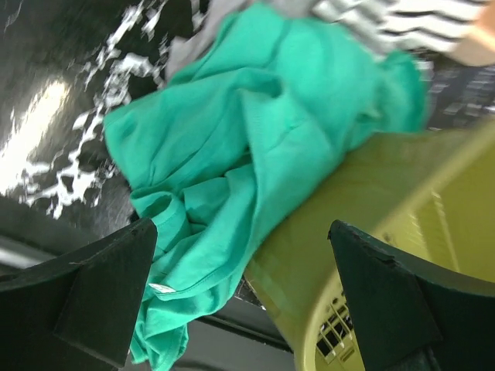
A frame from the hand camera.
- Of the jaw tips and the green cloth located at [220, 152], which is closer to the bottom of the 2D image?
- The jaw tips
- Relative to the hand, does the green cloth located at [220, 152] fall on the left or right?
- Left
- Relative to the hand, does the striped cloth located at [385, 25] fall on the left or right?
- Right
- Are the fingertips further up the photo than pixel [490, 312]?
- Yes
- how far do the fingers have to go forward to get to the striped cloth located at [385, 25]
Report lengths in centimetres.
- 23.7 cm
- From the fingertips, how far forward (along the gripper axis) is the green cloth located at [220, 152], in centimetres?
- 10.4 cm
